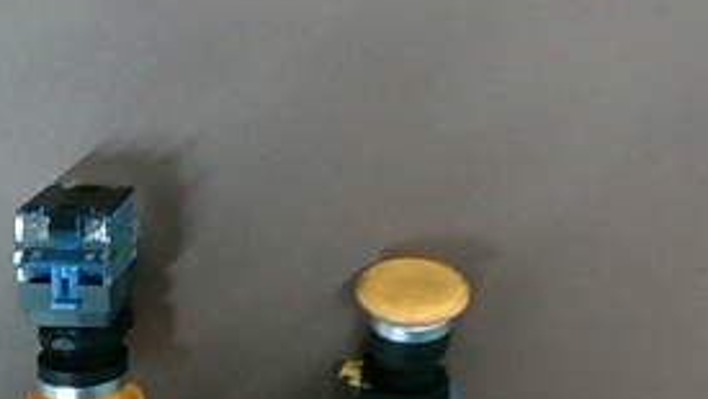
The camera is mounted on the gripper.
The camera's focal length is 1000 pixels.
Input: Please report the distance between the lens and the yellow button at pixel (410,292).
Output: Estimated at 33.8cm.
